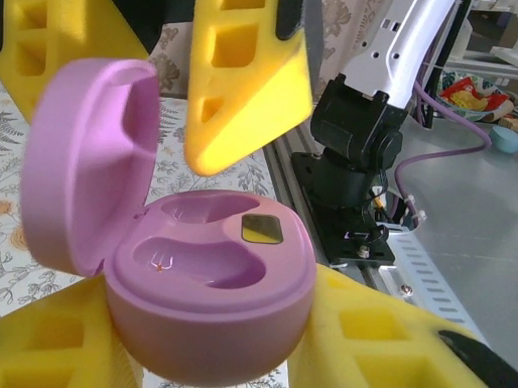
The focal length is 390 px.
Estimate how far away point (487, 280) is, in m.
0.402
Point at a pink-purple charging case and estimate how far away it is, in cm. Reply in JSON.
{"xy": [211, 304], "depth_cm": 5.7}
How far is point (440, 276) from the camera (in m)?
0.399
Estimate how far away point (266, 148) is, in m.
0.577
